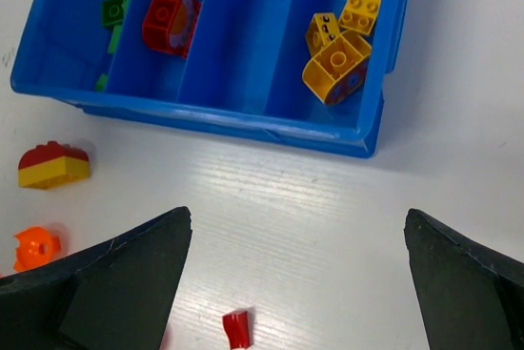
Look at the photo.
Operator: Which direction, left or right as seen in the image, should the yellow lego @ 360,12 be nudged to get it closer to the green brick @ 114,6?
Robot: Left
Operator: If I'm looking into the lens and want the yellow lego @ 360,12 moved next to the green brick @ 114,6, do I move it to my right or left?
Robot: Right
